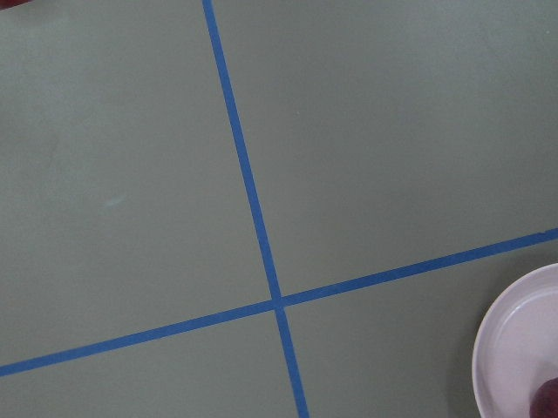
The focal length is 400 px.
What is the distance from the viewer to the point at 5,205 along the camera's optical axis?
0.434 m

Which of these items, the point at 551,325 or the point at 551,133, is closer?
the point at 551,325

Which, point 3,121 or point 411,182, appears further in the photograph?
point 3,121

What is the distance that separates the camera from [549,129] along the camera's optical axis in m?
0.411

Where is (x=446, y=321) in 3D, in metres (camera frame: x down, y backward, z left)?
(0.108, -0.393, -0.163)

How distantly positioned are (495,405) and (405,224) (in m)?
0.184

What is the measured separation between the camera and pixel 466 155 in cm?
41.3

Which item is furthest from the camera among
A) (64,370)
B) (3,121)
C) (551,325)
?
(3,121)

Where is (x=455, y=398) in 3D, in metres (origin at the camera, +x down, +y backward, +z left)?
(0.179, -0.383, -0.168)

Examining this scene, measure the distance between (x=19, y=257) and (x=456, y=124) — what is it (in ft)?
1.565

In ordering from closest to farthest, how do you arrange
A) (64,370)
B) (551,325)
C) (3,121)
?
(551,325) < (64,370) < (3,121)

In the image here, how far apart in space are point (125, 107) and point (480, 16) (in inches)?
15.56

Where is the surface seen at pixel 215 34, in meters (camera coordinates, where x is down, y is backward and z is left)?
(-0.195, -0.446, 0.070)

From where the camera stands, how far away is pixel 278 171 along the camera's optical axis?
422mm

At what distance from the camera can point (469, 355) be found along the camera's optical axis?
38.8 cm

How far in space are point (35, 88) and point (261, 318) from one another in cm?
35.6

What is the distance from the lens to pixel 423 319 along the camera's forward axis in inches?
15.53

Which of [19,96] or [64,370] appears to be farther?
[19,96]

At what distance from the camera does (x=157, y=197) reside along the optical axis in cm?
42.5

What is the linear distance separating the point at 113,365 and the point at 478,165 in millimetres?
420

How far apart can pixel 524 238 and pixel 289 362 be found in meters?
0.262

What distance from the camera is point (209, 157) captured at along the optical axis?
42.8 cm

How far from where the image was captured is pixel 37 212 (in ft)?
1.413
